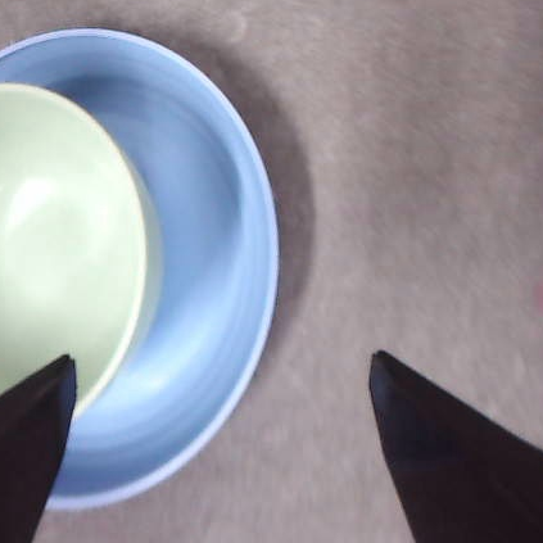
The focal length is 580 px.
Left or right: which way must the jaws travel to line up with the bowl at column 0, row 254? Tell me briefly.
Easy: left.
How deep is the plate at column 211, row 249 relative to the fingertips, in the gripper's pointing direction in cm? Tell me briefly.
I'd say 12.6 cm.
Relative to my fingertips, how far to the side is the plate at column 211, row 249 in cm? Tell me briefly.
Just about 0.5 cm left.
Distance from the jaw tips to the bowl at column 0, row 254 along the approach axis in cm? Tell me briefly.
That'd be 15.9 cm.
